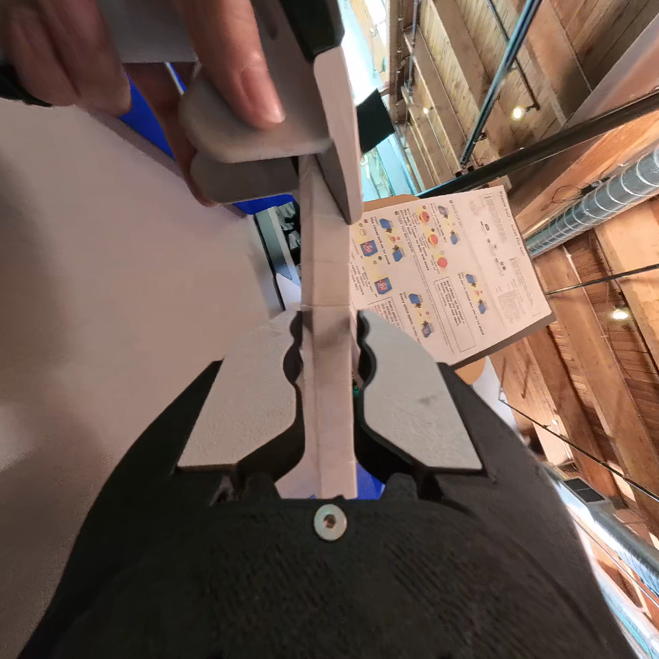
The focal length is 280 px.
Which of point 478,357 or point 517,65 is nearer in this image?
point 478,357

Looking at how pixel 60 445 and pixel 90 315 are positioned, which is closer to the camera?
pixel 60 445

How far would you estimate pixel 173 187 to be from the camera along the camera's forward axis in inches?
11.06

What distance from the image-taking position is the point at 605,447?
176.43 inches

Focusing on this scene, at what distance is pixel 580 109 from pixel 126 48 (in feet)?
8.22

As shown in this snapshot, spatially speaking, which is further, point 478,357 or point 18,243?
point 478,357

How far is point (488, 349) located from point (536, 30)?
13.729ft

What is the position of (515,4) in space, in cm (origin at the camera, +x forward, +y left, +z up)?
(282.9, -189.8, 332.4)

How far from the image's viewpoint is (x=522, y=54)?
3264 millimetres

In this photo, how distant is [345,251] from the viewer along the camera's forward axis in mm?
126

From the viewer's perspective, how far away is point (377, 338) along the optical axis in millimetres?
105

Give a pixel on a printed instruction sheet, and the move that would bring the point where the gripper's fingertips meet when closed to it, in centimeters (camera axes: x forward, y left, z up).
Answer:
(449,271), offset (33.5, -20.8, 9.3)

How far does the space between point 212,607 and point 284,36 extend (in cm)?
14.3

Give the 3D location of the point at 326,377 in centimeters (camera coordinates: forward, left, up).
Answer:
(13.4, 0.1, -2.3)

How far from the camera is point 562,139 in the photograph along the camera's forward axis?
2.433 feet

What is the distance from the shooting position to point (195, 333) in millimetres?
231

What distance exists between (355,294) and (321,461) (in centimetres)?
30.3

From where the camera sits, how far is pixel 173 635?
1.50 inches
